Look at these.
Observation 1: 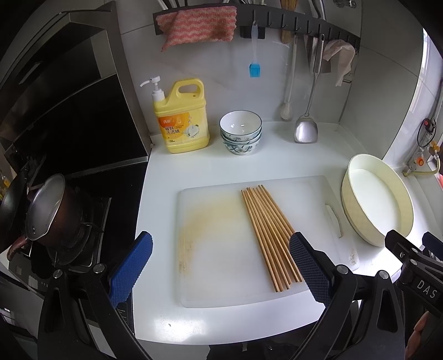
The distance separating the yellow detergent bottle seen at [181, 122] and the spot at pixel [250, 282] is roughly 410 mm.
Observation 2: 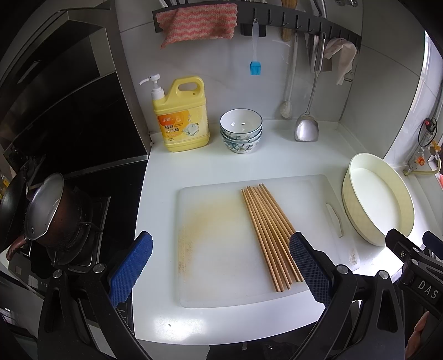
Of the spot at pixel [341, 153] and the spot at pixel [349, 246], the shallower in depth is the spot at pixel [349, 246].
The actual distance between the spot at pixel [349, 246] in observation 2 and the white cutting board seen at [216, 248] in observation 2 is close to 305 mm.
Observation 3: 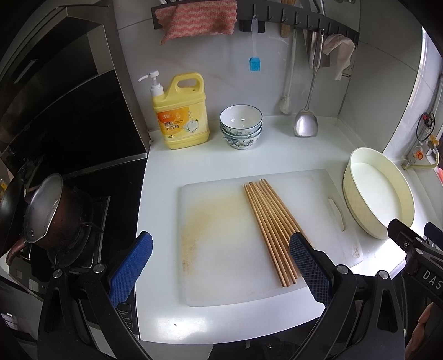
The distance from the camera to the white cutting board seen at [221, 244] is 315 mm.
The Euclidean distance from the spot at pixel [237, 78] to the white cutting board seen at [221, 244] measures 441 mm.
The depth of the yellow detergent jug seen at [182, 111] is 396 mm.
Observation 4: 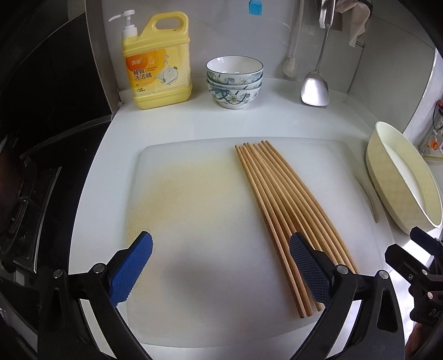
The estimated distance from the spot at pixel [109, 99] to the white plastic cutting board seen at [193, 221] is 362 mm.
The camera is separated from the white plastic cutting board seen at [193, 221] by 184 mm.
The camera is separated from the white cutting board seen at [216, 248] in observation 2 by 315 mm.
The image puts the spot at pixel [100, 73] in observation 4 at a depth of 241 mm.
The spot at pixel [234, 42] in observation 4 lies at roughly 303 mm from the camera.
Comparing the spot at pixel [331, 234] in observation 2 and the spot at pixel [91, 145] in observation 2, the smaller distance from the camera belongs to the spot at pixel [331, 234] in observation 2.
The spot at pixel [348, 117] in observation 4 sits 381 mm from the camera.
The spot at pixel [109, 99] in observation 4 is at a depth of 304 mm.
